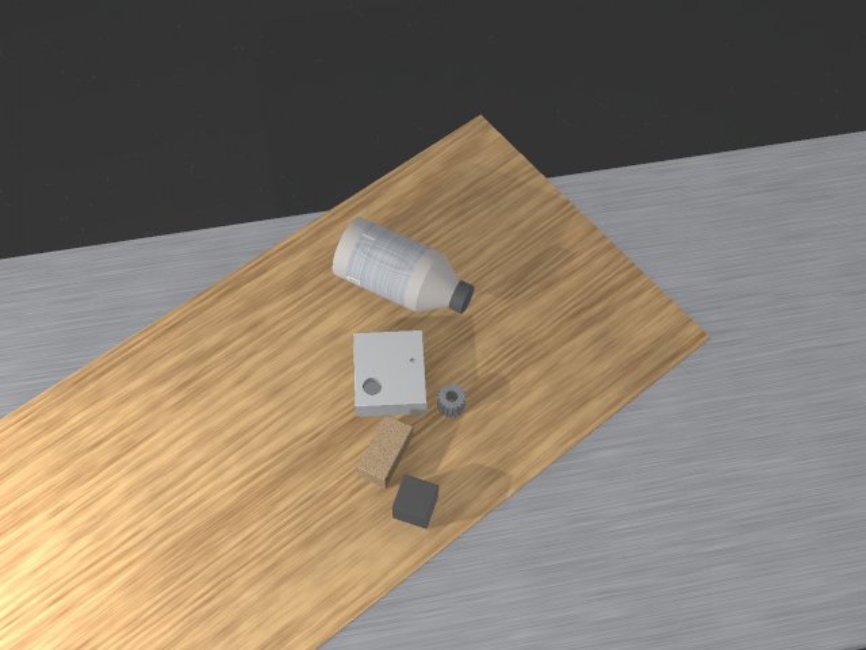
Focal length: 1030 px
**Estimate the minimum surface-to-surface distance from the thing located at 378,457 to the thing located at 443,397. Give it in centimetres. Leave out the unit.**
3

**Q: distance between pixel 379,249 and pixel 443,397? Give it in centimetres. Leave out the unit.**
15

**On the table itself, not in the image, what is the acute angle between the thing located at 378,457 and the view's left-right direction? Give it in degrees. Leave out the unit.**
64

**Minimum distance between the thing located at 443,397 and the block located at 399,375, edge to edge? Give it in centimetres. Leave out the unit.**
1

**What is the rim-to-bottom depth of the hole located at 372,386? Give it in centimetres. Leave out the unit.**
1

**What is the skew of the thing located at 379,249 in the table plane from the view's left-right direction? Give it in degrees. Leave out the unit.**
27

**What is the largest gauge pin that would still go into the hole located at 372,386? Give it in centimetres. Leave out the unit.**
2

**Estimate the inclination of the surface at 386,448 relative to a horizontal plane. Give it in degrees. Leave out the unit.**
0

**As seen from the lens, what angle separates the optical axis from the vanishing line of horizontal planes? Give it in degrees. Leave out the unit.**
62

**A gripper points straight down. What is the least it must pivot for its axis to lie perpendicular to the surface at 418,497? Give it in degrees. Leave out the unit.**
0

